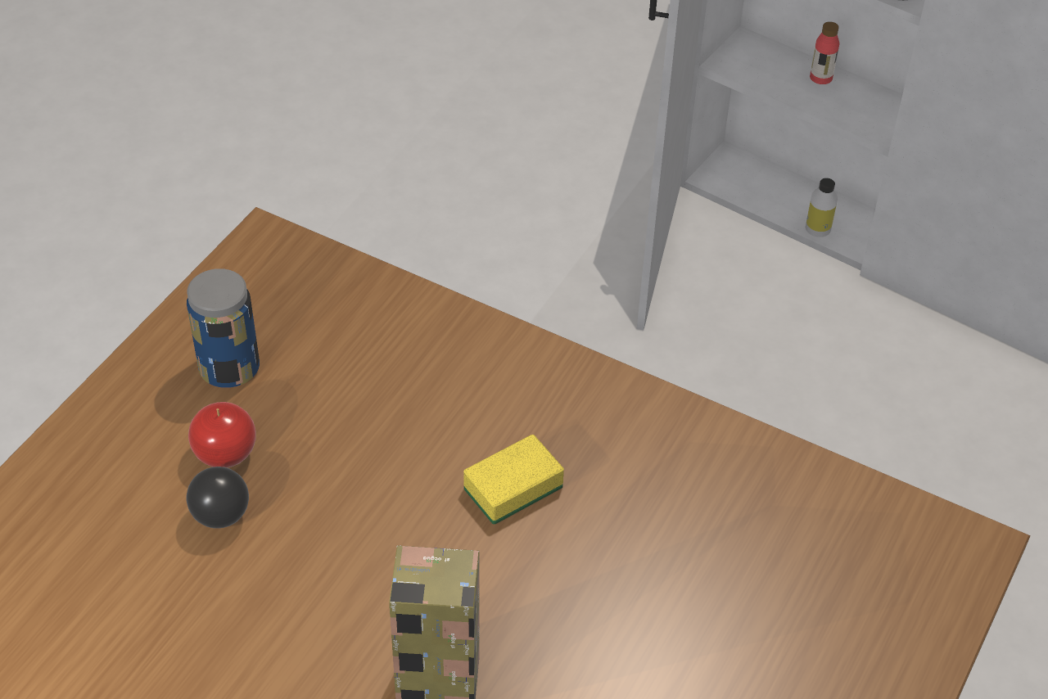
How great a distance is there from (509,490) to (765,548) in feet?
0.938

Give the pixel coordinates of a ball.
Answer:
(217, 497)

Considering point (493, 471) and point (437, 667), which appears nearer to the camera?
point (437, 667)

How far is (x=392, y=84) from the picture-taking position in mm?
3748

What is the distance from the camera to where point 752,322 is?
3.290 meters

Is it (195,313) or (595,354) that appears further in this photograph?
(595,354)

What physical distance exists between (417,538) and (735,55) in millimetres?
1754

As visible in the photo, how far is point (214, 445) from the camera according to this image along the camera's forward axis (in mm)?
1865

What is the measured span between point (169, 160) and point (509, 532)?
1946mm

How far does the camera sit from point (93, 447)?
6.328 ft

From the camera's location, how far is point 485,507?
1864 mm

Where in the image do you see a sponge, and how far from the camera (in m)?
(513,479), 1.867 m

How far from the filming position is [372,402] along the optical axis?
1.982 m

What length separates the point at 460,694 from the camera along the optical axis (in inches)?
66.20

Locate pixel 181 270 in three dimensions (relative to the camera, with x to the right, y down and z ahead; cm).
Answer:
(-67.4, -15.6, 335.2)

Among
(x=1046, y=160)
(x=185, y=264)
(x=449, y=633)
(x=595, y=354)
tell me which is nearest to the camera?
(x=449, y=633)

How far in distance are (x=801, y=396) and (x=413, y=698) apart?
1.621m

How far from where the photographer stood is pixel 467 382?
2005 millimetres

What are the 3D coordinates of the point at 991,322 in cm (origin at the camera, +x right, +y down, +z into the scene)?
(89.3, -5.1, 325.0)
